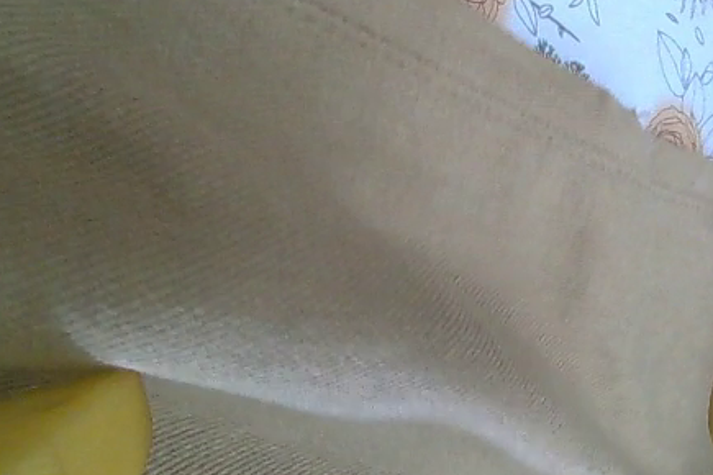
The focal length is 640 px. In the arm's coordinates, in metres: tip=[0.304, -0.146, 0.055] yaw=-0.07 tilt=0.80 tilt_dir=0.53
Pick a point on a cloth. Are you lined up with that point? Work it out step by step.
Cloth: at (190, 158)
Spot straight below the gripper: (327, 351)
Gap right in the image: about -0.023 m
Gap up in the image: about 0.036 m
Image right, in the arm's axes = (cos(yaw), sin(yaw)) = (cos(-0.07), sin(-0.07)) = (0.998, -0.070)
Image up, in the arm's axes = (-sin(yaw), cos(yaw)) = (0.070, 0.998)
Move = gap right * image right + gap up * image up = -0.023 * (0.998, -0.070) + 0.036 * (0.070, 0.998) = (-0.020, 0.038) m
Target = tip + move = (0.304, -0.146) + (-0.020, 0.038) = (0.284, -0.108) m
Length of the move = sqrt((-0.020)^2 + 0.038^2) = 0.043 m
Lined up (within 0.02 m)? 0.043 >= 0.02, so no
